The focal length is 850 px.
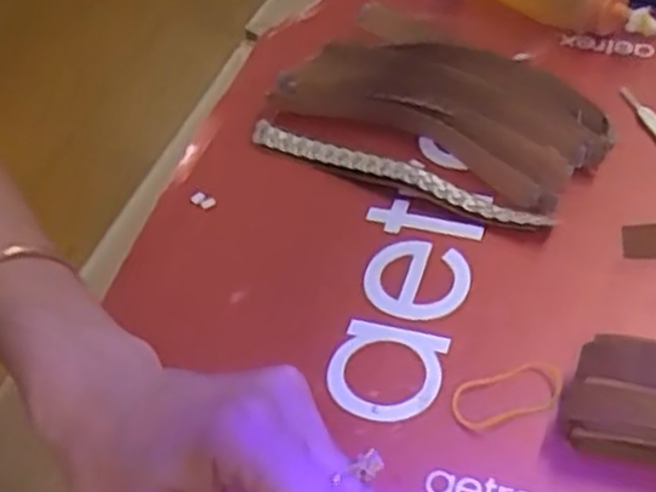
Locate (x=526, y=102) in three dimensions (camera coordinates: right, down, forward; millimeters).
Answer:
(117, -84, 497)

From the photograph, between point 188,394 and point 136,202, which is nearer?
point 188,394

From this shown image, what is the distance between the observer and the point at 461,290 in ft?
1.435

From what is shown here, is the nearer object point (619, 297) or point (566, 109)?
point (619, 297)

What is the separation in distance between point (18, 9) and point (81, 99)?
0.829 feet

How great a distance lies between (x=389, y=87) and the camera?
527 mm

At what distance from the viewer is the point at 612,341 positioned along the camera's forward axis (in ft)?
1.241

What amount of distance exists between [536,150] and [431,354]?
0.139 metres

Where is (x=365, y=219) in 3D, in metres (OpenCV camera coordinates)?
(0.021, -0.014, 0.477)

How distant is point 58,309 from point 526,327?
0.222 meters

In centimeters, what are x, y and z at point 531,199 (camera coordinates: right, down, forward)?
(11.2, -2.6, 46.3)

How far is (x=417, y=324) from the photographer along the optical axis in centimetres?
42.7

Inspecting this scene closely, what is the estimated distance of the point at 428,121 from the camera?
50.6cm

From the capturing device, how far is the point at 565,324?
1.362ft

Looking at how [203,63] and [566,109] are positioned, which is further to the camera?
[203,63]

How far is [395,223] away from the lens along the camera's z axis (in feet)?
1.554

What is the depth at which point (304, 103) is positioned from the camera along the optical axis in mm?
533

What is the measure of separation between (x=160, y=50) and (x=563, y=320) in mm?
1736

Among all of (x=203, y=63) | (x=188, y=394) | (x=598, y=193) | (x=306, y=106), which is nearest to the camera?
(x=188, y=394)

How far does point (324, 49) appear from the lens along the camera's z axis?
0.547 m

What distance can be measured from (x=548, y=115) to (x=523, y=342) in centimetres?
14.7

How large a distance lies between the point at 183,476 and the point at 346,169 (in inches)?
10.99

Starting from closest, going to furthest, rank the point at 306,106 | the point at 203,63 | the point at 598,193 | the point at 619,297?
the point at 619,297 → the point at 598,193 → the point at 306,106 → the point at 203,63
